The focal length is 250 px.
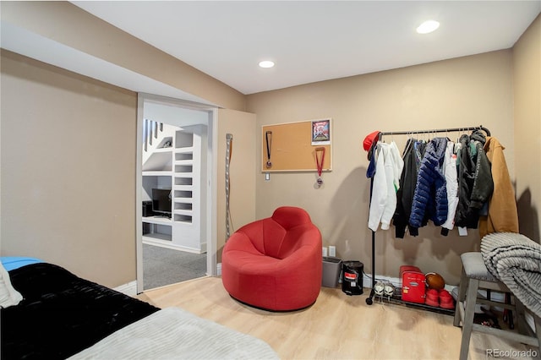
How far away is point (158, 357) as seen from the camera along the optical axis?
861 mm

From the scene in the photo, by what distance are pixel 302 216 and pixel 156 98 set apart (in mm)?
2122

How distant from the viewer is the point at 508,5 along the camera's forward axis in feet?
5.84

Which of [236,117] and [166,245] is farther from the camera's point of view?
[166,245]

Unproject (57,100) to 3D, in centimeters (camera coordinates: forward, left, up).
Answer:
(208, 175, 65)

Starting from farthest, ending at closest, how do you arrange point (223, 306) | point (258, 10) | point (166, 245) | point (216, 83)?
point (166, 245)
point (216, 83)
point (223, 306)
point (258, 10)

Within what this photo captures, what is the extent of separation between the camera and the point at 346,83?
3.07 m

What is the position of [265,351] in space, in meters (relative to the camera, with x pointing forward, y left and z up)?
(0.93, 0.02, -0.63)

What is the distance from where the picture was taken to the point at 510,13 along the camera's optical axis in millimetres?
1856

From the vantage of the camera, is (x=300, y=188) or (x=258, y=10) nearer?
(x=258, y=10)

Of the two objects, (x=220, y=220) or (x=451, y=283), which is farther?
(x=220, y=220)

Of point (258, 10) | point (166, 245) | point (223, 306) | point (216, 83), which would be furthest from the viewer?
point (166, 245)

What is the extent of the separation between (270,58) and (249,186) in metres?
1.71

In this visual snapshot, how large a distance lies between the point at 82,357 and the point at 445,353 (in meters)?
2.16

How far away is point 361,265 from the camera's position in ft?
9.10

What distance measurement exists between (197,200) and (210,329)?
3.55m

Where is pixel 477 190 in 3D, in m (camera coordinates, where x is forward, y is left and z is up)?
(1.99, -1.62, -0.08)

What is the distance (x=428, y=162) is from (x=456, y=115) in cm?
80

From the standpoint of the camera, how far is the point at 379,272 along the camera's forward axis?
2879 mm

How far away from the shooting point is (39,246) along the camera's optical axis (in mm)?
1993

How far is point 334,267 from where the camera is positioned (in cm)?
288

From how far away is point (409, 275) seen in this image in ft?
8.01

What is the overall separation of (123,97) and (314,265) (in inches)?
98.9
